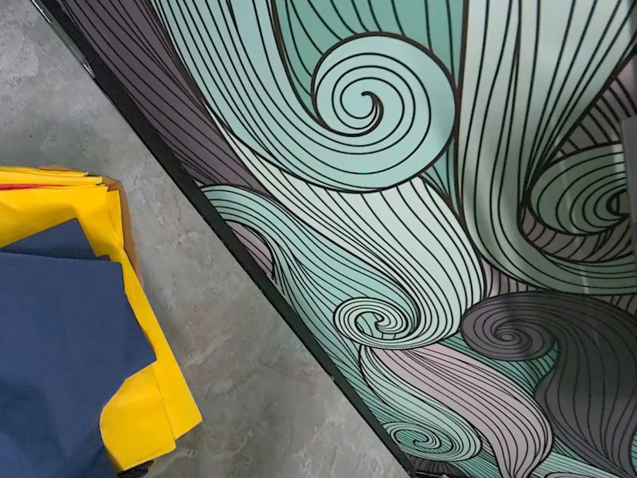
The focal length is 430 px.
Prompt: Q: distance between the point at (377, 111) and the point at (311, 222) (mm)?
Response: The distance is about 145mm.

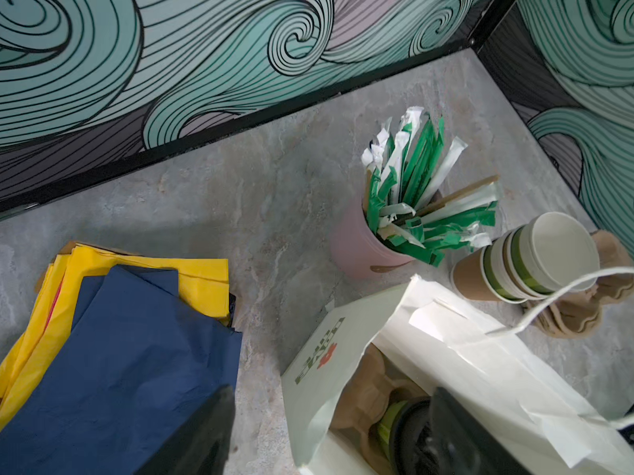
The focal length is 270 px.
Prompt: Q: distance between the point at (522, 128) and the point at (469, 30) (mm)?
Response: The distance is about 264mm.

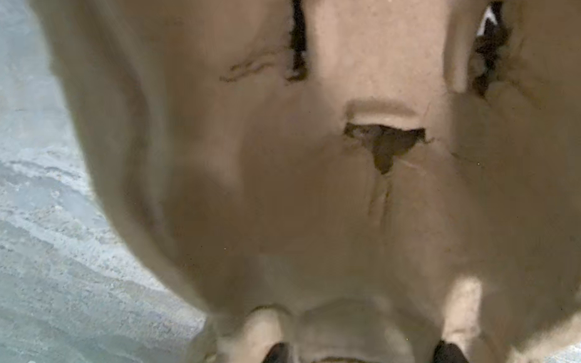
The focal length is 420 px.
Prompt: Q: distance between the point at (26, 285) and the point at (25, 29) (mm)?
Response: The distance is about 142mm.

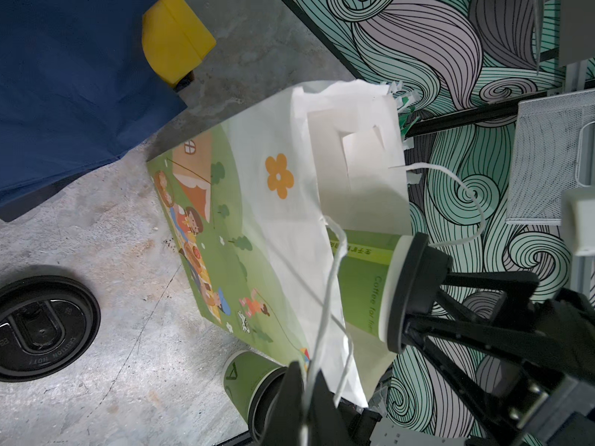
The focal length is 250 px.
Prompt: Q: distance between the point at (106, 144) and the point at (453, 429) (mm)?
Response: The distance is about 957mm.

